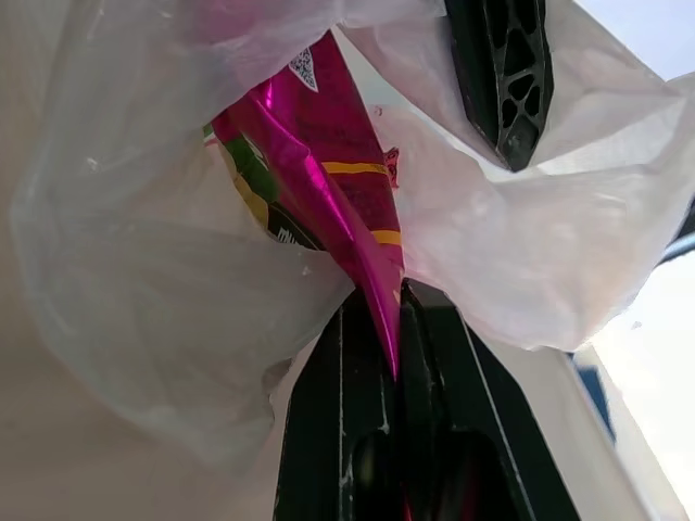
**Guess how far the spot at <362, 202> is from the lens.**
9.7 centimetres

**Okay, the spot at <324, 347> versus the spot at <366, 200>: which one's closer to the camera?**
the spot at <324, 347>

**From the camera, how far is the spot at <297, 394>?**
6.3 centimetres

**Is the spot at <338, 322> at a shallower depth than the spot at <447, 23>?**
yes

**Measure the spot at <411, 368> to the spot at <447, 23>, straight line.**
9.6 centimetres

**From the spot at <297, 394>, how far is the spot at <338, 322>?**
1.4 centimetres

